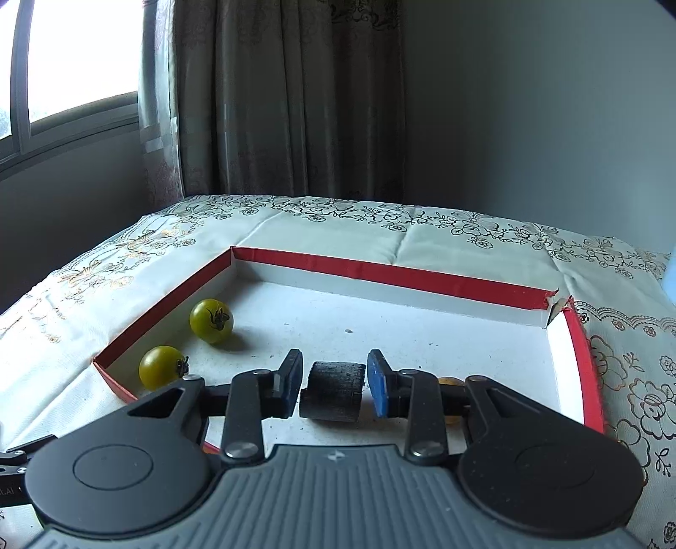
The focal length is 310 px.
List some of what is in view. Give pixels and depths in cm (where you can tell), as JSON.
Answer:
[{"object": "small brown fruit", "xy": [449, 381]}, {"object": "red box", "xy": [380, 270], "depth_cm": 26.5}, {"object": "curtain", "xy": [274, 105], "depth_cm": 70.2}]

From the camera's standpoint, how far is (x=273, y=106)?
701 mm

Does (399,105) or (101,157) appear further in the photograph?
(399,105)

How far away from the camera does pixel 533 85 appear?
686 mm

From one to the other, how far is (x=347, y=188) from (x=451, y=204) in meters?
0.38

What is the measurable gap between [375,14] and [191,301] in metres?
1.16

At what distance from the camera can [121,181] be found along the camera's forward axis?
65.8 centimetres

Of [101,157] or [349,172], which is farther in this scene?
[349,172]

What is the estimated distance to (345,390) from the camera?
0.444 ft

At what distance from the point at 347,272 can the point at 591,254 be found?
0.38 meters

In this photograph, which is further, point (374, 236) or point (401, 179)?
point (401, 179)

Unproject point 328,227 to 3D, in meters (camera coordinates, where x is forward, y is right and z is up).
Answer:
(0.424, -0.008, 0.072)

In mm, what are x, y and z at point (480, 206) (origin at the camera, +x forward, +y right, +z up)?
(999, 505, 260)

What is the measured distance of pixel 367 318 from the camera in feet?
0.83

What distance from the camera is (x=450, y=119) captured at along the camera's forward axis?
3.105 feet

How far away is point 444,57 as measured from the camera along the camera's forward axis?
849mm

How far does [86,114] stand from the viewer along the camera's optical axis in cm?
53.0

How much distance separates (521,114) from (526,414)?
1.03 meters
